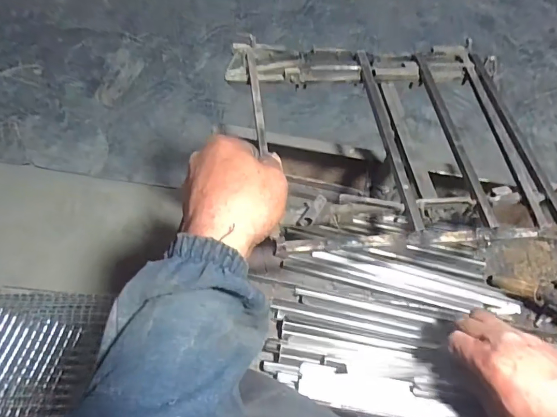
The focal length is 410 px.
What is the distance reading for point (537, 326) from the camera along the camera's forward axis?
0.472m

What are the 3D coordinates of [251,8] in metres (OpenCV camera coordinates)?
(-0.090, -0.669, 1.382)

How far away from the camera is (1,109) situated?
44.07 inches

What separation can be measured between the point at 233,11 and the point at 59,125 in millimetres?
677

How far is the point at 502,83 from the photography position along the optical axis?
4.121ft

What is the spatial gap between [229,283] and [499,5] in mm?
1720

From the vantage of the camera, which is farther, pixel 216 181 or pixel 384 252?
pixel 384 252

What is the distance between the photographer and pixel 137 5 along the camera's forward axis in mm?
1398

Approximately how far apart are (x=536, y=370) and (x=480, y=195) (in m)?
0.158

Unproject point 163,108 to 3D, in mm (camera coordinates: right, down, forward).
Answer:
(-314, -274, 1143)

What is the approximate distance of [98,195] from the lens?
100.8cm

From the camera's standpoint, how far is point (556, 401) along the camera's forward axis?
0.989 feet

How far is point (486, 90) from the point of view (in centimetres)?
48.0

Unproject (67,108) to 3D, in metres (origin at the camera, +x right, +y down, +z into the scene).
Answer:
(-0.570, -0.269, 1.137)

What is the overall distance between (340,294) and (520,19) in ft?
4.936

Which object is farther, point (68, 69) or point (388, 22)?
point (388, 22)

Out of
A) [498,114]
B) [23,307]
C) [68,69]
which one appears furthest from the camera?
[68,69]

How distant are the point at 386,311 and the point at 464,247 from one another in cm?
13.9

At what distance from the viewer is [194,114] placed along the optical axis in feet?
3.819

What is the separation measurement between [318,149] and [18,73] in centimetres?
106.7

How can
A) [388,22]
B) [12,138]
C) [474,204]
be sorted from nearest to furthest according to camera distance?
1. [474,204]
2. [12,138]
3. [388,22]

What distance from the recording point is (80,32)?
1.304m

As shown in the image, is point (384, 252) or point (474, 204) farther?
point (384, 252)
